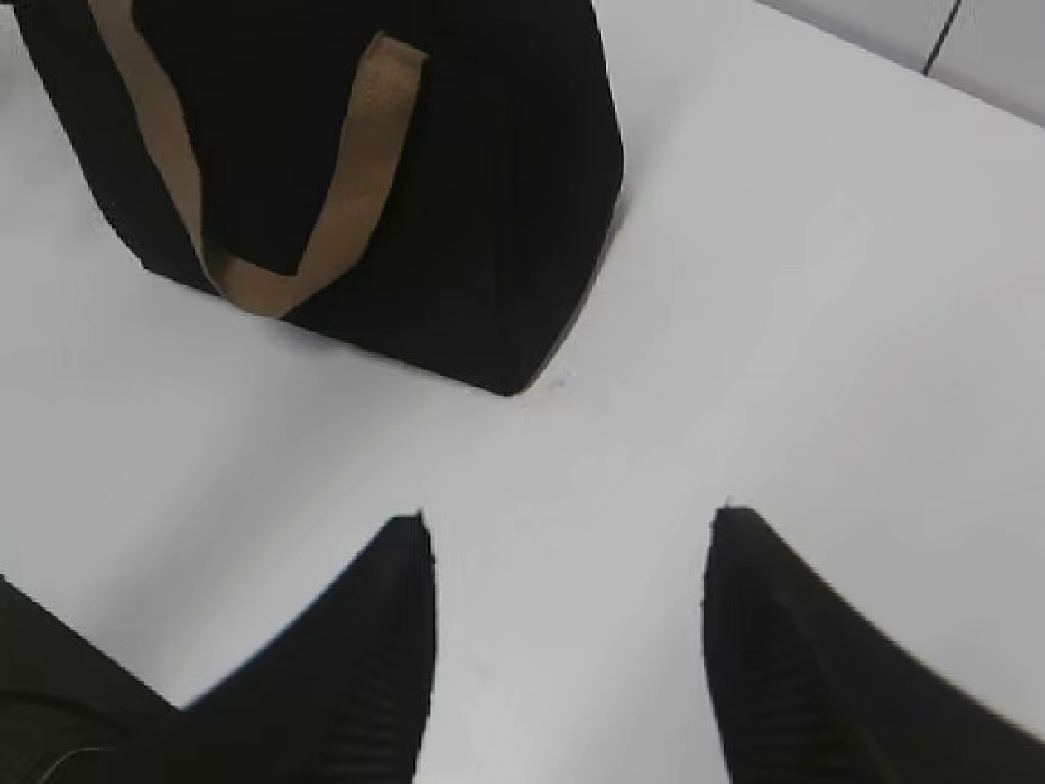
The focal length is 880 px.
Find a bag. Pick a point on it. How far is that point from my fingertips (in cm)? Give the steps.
Where the fingertips would meet: pixel (572, 586), depth ≈ 12.1 cm
Bag: pixel (387, 176), depth ≈ 38.9 cm
Ahead = object depth - fingertip depth = 38.9 - 12.1 = 26.8 cm
Right of the fingertips ≈ -8.4 cm
Down from the fingertips ≈ -12.4 cm
Distance = √(ahead² + right² + down²) = √(26.8² + (-8.4)² + (-12.4)²) = 30.7 cm
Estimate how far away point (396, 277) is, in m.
0.44
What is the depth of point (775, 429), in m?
0.48
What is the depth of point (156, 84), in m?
0.39
